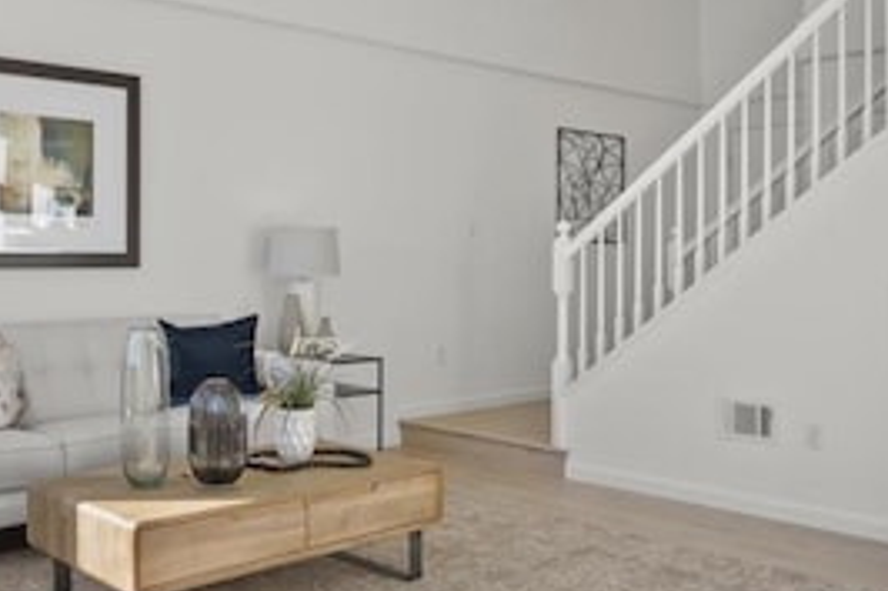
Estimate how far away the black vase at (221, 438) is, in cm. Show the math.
Edge pixels: (217, 377), (217, 486)
Real size ~ 35.5 cm
Size in pixels = 486 - 377 = 109 px
Focal length ~ 1090 px
Distance from the camera = focal length * real size / size in pixels = 1090 * 35.5 / 109 = 355.0 cm
